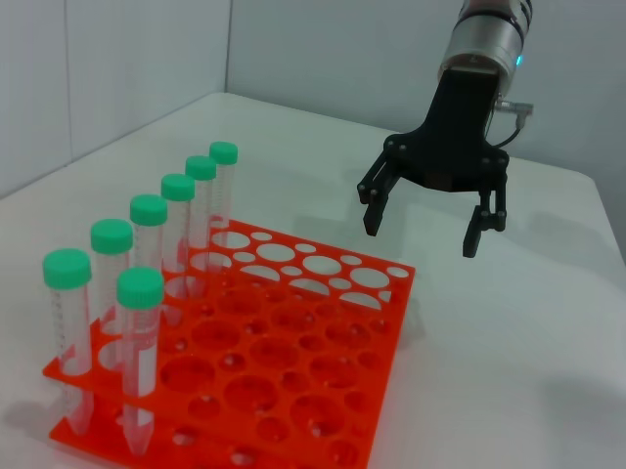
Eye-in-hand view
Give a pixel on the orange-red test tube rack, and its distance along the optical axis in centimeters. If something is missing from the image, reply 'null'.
(391, 293), 42 cm
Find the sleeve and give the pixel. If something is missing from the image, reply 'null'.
null
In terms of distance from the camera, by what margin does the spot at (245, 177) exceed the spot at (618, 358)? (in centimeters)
20 cm
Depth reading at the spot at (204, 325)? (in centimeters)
36 cm
